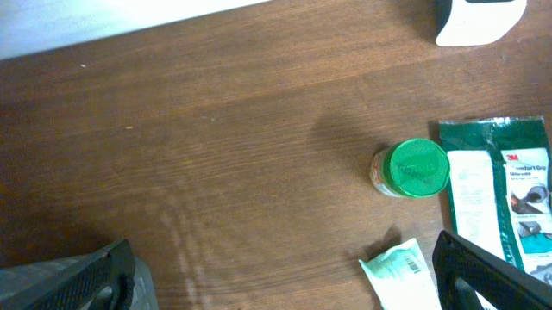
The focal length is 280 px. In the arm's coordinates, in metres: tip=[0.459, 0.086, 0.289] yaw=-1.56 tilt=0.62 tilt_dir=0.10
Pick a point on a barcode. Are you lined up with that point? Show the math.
Barcode: at (415, 268)
Going straight down, the gripper lands at: (289, 214)
Offset right in the image ≈ 0.154 m
Offset up in the image ≈ -0.063 m
Image right, in the arm's axes = (cos(yaw), sin(yaw)) = (cos(-1.56), sin(-1.56)) = (0.011, -1.000)
Image up, in the arm's axes = (-sin(yaw), cos(yaw)) = (1.000, 0.011)
Move = offset right * image right + offset up * image up = 0.154 * (0.011, -1.000) + (-0.063) * (1.000, 0.011) = (-0.061, -0.155) m
Target = tip + move = (0.459, 0.086) + (-0.061, -0.155) = (0.398, -0.069) m
Length of the move = sqrt((-0.061)^2 + (-0.155)^2) = 0.167 m
Lined up (within 0.02 m)? 0.167 >= 0.02, so no
